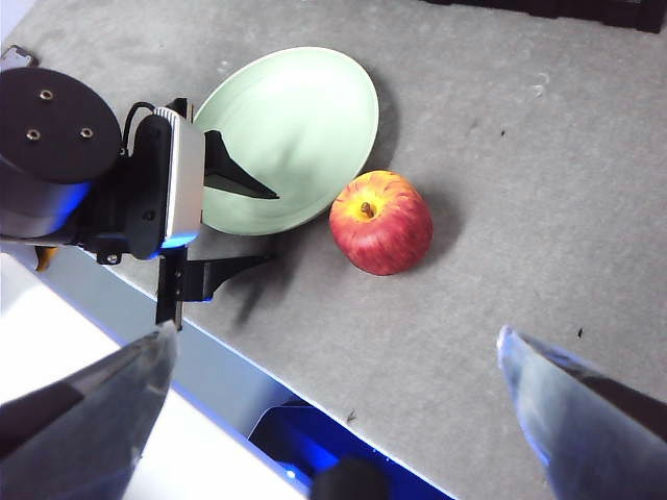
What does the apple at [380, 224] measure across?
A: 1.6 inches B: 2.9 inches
B

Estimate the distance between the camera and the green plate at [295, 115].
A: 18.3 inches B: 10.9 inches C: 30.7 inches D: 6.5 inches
A

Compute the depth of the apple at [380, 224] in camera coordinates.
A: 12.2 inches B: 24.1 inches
A

